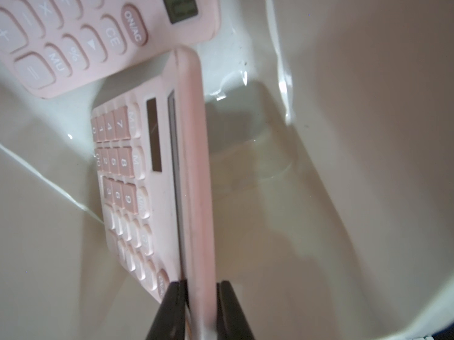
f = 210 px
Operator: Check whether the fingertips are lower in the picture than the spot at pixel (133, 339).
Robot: No.
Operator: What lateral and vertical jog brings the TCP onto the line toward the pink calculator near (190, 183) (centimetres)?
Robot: Left: 0.5 centimeters, then up: 5.5 centimeters.
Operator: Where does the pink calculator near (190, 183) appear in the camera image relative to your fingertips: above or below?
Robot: Above.
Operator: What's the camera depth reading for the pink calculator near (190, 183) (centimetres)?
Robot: About 7.0 centimeters.
